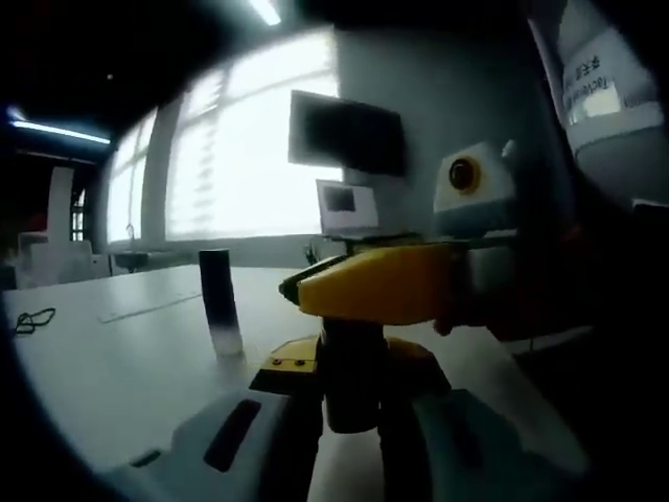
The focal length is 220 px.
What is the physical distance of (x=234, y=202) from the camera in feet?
4.851

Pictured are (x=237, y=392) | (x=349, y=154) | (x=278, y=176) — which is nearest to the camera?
(x=237, y=392)

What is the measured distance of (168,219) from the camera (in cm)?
172.5

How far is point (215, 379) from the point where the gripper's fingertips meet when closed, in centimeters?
14.3

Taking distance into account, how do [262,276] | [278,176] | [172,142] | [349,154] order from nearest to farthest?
[262,276], [349,154], [278,176], [172,142]

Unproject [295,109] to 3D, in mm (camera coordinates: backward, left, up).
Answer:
(-852, 210, 602)

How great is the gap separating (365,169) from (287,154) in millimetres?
379

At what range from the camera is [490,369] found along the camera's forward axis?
0.479 ft

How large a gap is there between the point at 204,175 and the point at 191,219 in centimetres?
39.8

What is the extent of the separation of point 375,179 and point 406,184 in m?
0.171

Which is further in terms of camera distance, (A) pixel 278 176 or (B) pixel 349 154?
(A) pixel 278 176

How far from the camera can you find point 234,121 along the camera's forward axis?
4.830 feet

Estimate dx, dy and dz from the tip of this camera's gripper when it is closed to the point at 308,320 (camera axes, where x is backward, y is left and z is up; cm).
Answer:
(-19.9, 4.8, -6.7)

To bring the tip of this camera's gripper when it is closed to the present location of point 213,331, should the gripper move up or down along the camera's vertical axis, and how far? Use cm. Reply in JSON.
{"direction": "down", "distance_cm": 4.8}

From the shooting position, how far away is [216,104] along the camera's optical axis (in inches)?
60.32

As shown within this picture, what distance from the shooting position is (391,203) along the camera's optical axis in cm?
117.6

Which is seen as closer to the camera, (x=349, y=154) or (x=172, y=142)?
(x=349, y=154)

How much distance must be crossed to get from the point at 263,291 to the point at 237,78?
2.062m

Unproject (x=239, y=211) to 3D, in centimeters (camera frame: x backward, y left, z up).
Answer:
(-146.8, 73.4, 22.9)

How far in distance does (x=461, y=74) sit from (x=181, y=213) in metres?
2.533

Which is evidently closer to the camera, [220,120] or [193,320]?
[193,320]

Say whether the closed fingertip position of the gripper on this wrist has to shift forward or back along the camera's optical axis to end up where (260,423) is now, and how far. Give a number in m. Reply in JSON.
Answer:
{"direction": "back", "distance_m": 0.077}

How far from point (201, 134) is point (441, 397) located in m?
2.296

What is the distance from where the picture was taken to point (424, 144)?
3.642 ft

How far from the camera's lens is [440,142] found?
42.66 inches

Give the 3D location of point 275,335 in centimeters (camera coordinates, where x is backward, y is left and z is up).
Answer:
(-26.6, 8.8, -12.0)

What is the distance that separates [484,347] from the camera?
0.186 m
